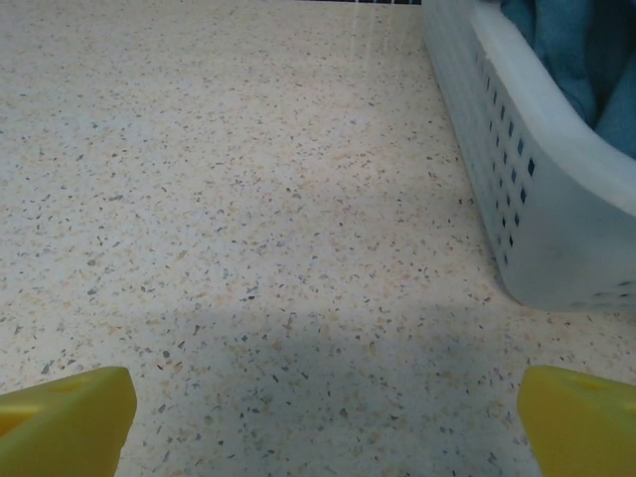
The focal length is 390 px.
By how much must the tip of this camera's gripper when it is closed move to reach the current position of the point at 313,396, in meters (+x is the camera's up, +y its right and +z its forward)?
(-0.027, -0.004, 0.062)

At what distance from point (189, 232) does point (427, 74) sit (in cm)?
23.0

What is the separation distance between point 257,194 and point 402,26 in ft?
0.832

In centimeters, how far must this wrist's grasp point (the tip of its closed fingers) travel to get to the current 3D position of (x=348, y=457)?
6.7

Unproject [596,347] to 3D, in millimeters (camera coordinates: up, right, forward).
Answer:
(-47, 123, 171)

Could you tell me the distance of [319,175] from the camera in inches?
9.21

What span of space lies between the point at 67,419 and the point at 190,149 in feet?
0.653

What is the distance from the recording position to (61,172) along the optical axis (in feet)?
0.749

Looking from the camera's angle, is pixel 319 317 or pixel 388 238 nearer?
pixel 319 317

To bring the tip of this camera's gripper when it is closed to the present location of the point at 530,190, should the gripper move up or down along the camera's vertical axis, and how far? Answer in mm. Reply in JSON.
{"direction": "up", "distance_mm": 52}

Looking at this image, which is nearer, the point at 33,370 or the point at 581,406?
the point at 581,406

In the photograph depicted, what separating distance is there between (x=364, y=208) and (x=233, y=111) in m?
0.123

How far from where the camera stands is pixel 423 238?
0.677 ft

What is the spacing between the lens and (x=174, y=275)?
0.615 feet

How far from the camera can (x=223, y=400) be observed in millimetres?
153

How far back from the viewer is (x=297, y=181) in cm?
23.0

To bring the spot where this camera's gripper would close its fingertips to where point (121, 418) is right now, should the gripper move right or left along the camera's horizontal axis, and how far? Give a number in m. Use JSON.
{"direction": "left", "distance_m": 0.047}

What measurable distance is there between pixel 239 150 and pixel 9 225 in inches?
5.14

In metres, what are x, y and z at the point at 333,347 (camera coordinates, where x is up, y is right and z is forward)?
(-0.045, 0.006, 0.168)

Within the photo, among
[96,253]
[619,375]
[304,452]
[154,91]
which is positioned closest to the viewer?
[304,452]

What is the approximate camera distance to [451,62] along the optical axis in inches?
9.22

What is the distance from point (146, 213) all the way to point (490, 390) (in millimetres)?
189

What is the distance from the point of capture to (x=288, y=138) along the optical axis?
25.5 centimetres

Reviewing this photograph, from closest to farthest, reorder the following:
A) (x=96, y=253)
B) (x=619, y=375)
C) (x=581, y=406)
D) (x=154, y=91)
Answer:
(x=581, y=406)
(x=619, y=375)
(x=96, y=253)
(x=154, y=91)

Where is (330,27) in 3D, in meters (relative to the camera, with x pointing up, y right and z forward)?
(0.199, 0.010, 0.358)

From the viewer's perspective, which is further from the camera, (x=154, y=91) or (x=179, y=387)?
(x=154, y=91)

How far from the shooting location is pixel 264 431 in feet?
0.481
